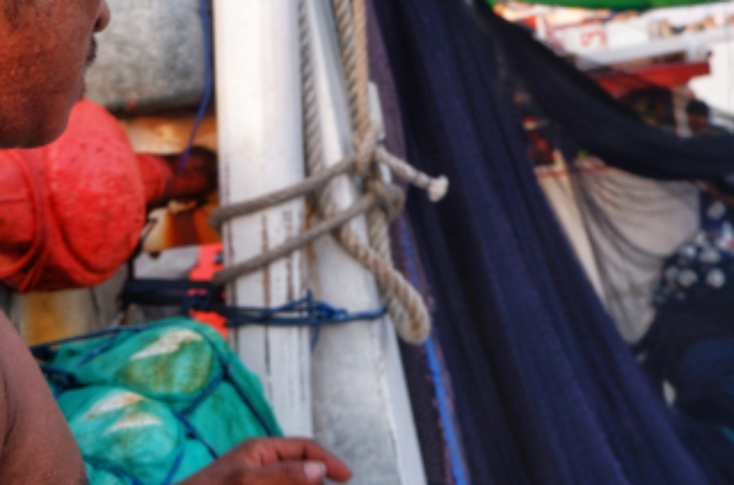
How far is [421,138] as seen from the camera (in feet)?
7.59

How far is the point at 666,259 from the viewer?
11.9 ft

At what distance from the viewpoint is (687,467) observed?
2451mm

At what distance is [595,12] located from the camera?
4566 mm

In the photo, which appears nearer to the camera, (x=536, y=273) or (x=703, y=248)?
(x=536, y=273)

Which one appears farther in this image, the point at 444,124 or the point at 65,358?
the point at 444,124

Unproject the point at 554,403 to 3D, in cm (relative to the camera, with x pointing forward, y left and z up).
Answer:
(217, -44, -38)

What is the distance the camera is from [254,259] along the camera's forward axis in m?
1.71

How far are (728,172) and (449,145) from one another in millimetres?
1728

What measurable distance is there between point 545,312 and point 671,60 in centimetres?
294

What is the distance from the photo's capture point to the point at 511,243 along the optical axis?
2249 millimetres

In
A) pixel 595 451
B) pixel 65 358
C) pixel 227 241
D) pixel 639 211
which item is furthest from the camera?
pixel 639 211

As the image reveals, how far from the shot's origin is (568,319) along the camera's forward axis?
2.37 metres

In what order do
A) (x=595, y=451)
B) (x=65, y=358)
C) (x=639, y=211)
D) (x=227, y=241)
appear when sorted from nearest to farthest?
1. (x=65, y=358)
2. (x=227, y=241)
3. (x=595, y=451)
4. (x=639, y=211)

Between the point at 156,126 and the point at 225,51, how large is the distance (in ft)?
1.06

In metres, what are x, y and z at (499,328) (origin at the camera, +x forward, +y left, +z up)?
(2.17, -0.31, -0.20)

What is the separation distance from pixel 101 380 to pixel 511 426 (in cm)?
110

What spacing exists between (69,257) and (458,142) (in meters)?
1.03

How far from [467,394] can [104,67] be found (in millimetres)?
1065

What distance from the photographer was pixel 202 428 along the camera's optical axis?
139 centimetres

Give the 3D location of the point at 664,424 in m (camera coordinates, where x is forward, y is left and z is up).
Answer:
(2.46, -0.79, -0.48)

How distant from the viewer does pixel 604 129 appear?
312cm

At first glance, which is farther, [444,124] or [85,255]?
[444,124]
